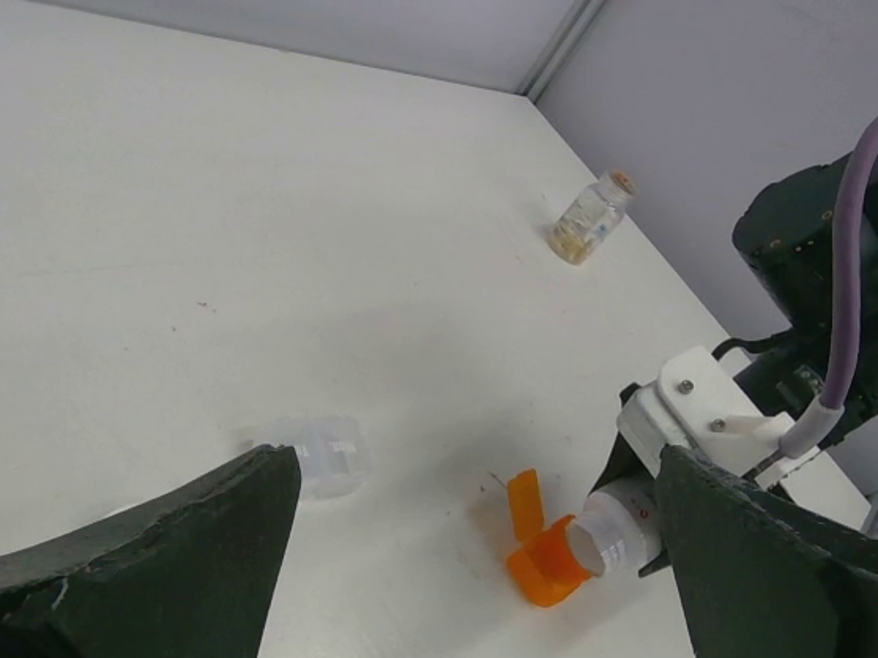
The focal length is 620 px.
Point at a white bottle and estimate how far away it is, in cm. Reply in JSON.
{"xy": [615, 535], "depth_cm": 34.3}
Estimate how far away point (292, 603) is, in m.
0.30
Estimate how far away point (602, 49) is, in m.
0.84
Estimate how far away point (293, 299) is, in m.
0.41
